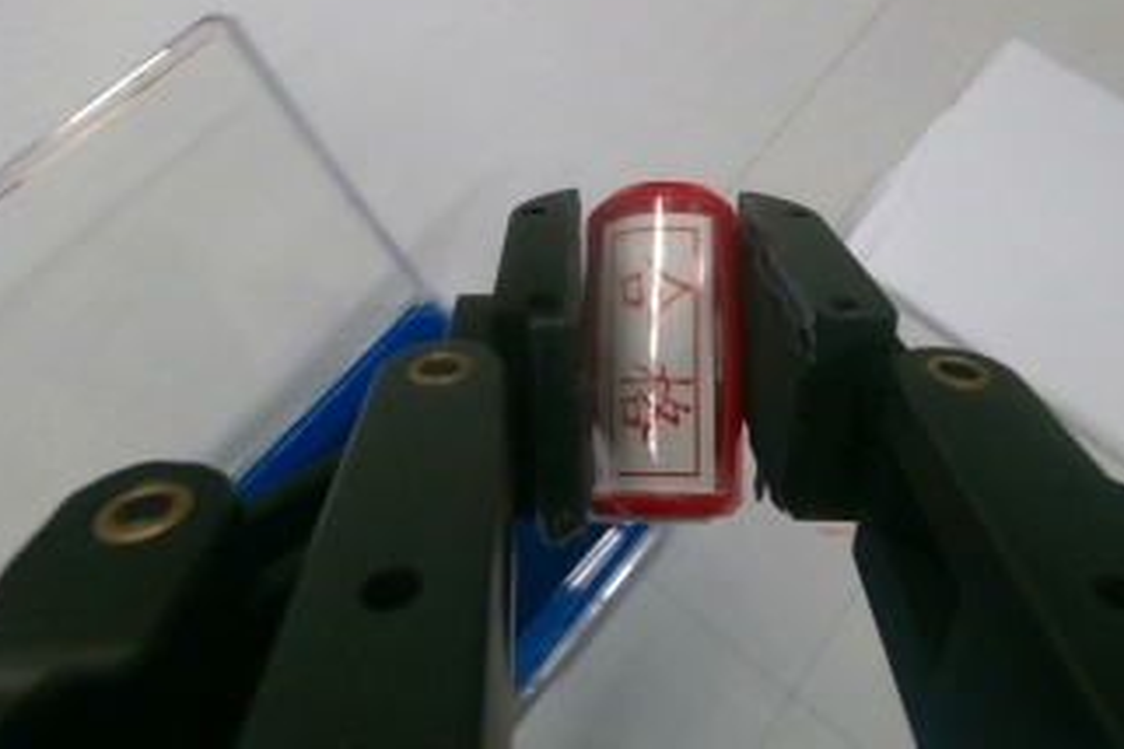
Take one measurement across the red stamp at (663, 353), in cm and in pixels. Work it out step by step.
Actual span ≈ 4.6 cm
Edges: (663, 183), (663, 519)
Span in the image = 519 − 183 = 336 px
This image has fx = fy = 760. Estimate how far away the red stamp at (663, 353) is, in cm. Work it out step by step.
Depth = focal length × actual span ÷ span in the image = 760 × 4.6 ÷ 336 = 10.4 cm
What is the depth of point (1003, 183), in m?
0.234
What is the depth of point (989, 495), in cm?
6.2
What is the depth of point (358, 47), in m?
0.247
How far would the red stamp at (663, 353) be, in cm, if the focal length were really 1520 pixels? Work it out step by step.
Depth = focal length × actual span ÷ span in the image = 1520 × 4.6 ÷ 336 = 20.8 cm
